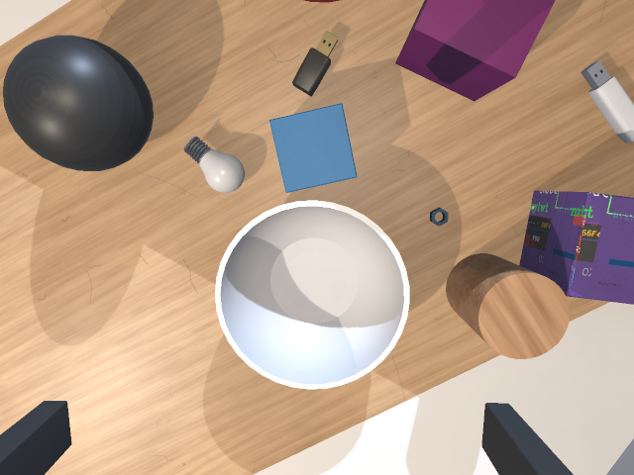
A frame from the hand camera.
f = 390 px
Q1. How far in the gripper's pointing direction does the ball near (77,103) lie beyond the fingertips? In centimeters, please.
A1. Approx. 9.1 cm.

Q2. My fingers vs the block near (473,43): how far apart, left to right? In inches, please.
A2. 3.2 in to the right.

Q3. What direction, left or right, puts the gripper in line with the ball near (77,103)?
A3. Left.

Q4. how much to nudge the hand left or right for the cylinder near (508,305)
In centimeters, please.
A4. 10.4 cm to the right.

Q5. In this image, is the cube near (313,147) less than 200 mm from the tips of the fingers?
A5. Yes.

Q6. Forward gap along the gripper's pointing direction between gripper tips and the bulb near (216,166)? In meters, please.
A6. Approx. 0.129 m.

